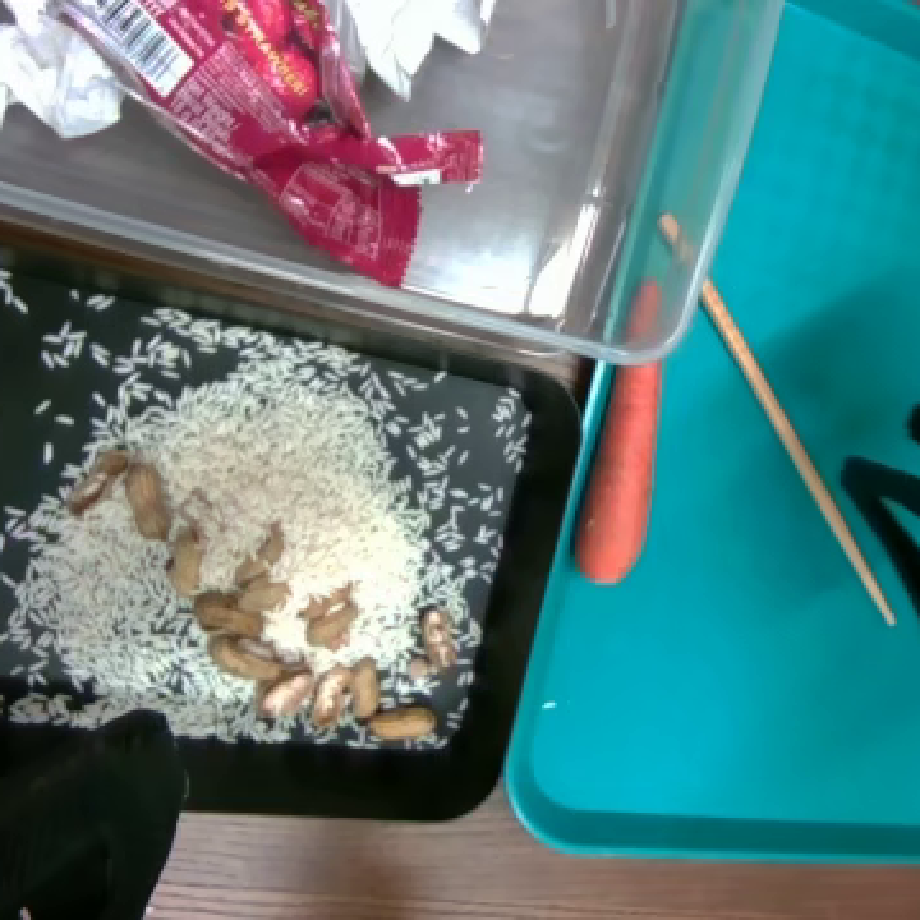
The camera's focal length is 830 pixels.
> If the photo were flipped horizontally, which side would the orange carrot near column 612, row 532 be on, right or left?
left
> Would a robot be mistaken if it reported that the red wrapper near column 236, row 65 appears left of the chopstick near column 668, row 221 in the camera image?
no
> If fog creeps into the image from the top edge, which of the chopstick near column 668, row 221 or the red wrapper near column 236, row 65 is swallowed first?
the red wrapper
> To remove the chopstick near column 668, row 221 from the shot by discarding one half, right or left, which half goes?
right
